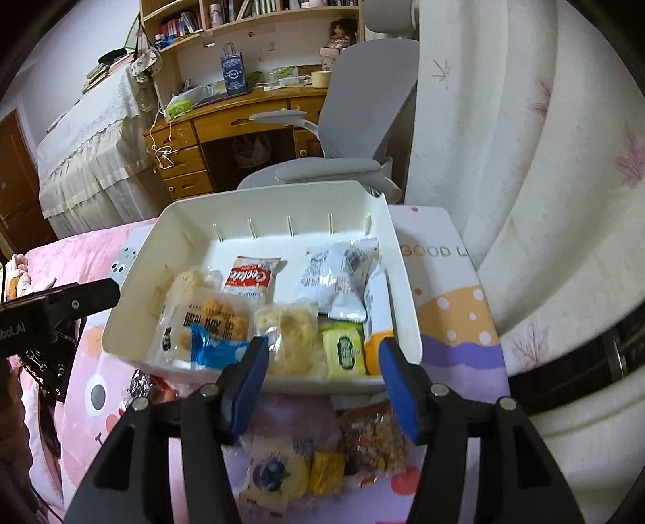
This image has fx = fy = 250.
### How far is the surface at x=330, y=421 from me, looking through this camera?
Its depth is about 210 mm.

### Compute the depth of the surface at x=203, y=359 in camera coordinates.
188 mm, roughly.

### From this vantage point, how far off is the surface at x=304, y=416?
Roughly 215 mm from the viewpoint.

